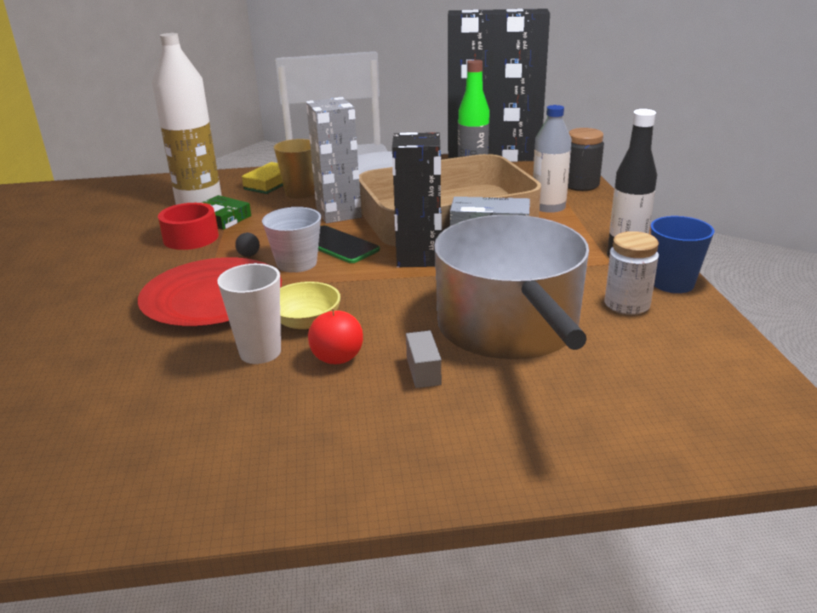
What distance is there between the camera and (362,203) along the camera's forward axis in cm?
134.4

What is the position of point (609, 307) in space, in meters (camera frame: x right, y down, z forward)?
(0.282, 0.002, 1.037)

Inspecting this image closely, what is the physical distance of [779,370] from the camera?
90.7 centimetres

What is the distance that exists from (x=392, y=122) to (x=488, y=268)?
3295 millimetres

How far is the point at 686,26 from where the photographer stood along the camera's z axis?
10.285 feet

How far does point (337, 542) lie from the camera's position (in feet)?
2.273

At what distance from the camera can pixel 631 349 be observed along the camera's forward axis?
0.956 meters

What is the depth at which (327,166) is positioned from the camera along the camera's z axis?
128.3 centimetres

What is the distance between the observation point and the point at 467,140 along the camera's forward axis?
4.759ft

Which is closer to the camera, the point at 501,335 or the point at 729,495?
the point at 729,495

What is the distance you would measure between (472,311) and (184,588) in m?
1.260

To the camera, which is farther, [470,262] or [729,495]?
[470,262]

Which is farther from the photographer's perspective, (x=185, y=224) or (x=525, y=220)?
(x=185, y=224)

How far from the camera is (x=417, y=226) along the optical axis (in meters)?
1.139

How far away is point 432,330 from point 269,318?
0.225 m

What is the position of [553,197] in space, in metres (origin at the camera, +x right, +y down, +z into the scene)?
(0.262, -0.196, 1.335)

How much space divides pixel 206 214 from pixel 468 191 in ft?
1.644
